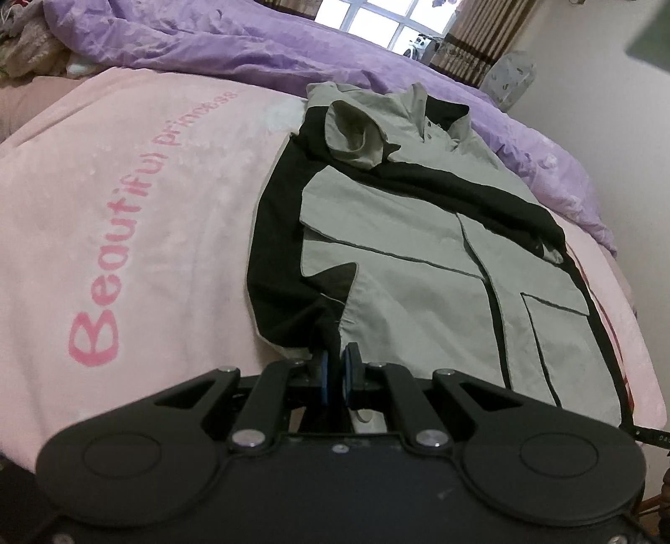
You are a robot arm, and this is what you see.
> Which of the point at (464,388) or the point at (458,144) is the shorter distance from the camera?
The point at (464,388).
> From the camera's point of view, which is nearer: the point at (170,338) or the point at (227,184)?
The point at (170,338).
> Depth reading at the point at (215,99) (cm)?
38.4 centimetres.
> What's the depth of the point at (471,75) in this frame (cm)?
200.5 centimetres.
